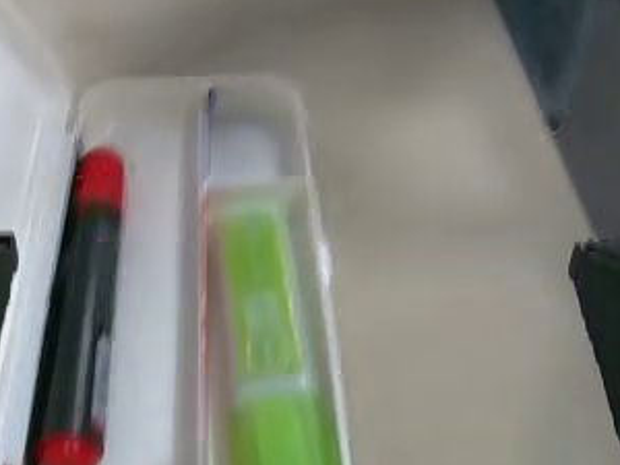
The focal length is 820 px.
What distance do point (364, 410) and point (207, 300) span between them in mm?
60

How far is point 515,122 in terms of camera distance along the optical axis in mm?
334

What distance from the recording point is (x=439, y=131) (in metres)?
0.33

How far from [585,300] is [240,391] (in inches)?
5.64

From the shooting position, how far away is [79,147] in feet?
0.95

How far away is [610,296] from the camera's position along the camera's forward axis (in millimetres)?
96

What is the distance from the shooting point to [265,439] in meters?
0.22

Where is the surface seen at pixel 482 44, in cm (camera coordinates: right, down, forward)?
(7.8, -8.6, 37.2)

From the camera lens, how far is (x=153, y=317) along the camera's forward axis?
9.87 inches

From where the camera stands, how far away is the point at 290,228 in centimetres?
27.9

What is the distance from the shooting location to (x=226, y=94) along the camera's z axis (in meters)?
0.33

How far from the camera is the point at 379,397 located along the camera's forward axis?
0.24 m

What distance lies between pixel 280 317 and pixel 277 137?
0.299 ft

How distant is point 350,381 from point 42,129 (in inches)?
4.94

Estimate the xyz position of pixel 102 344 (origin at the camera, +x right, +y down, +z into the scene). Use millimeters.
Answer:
(-60, 32, 232)

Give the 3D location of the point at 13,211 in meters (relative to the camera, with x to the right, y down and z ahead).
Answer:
(-0.087, -0.006, 0.230)
